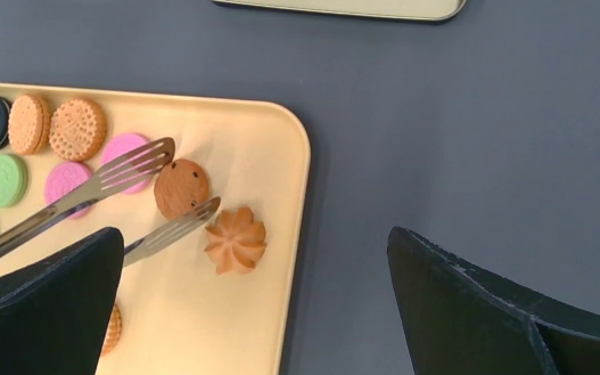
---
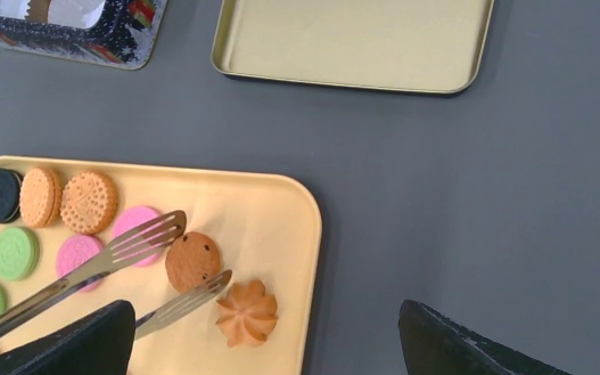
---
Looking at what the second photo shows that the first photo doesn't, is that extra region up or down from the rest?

up

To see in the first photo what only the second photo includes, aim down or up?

up

